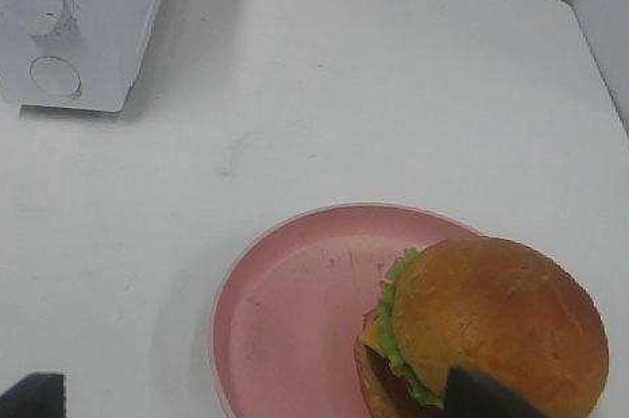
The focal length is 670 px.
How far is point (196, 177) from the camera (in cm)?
49.8
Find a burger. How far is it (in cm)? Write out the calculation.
Position in the image: (483, 340)
Edge pixels: (356, 366), (599, 316)
Size in pixels = √((599 − 356)² + (366 − 316)²) = 248 px
Actual size ≈ 12.3 cm
Distance from the camera = focal length × actual size ÷ size in pixels = 670 × 12.3 ÷ 248 = 33.2 cm
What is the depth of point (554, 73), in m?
0.598
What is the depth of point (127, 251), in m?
0.453
